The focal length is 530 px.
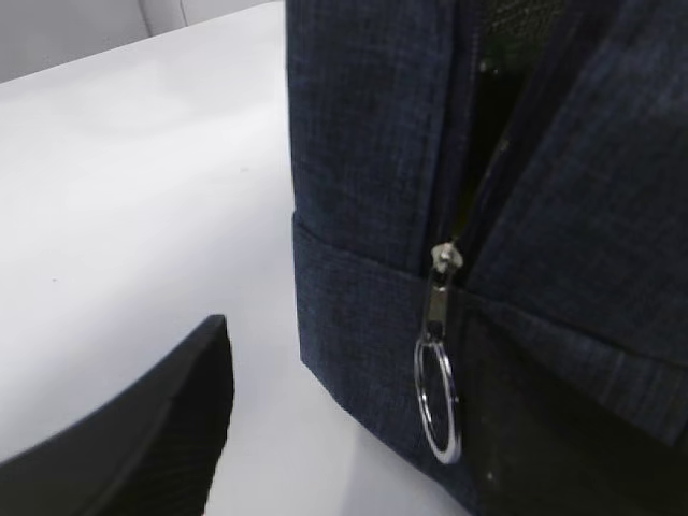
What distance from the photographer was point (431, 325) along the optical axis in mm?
129

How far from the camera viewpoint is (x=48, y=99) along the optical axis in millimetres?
541

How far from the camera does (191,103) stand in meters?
0.495

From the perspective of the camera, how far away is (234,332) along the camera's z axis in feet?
0.859

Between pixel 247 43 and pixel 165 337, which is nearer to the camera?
pixel 165 337

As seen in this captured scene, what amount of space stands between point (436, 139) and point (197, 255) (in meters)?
0.236

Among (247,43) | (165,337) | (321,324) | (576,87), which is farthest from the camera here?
(247,43)

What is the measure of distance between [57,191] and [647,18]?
0.408 meters

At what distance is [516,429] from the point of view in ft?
0.280

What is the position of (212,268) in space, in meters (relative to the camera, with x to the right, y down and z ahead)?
(-0.077, 0.017, 0.303)

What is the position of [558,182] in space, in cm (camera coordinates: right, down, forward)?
(3.5, -0.9, 8.8)

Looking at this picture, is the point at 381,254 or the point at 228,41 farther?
the point at 228,41

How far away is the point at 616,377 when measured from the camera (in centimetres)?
10.9

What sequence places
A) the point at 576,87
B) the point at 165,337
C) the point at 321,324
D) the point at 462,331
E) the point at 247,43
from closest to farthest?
the point at 576,87, the point at 462,331, the point at 321,324, the point at 165,337, the point at 247,43

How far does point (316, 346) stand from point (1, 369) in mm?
181

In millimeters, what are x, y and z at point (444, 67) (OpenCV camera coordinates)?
(18, -31, 97)

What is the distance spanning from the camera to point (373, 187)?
12.1 centimetres

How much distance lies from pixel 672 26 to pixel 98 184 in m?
0.395

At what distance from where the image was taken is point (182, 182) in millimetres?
382

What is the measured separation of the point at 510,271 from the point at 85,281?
0.889 feet

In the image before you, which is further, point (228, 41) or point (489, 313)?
point (228, 41)

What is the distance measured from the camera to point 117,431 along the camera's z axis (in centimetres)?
7.5

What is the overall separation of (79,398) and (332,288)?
159 millimetres
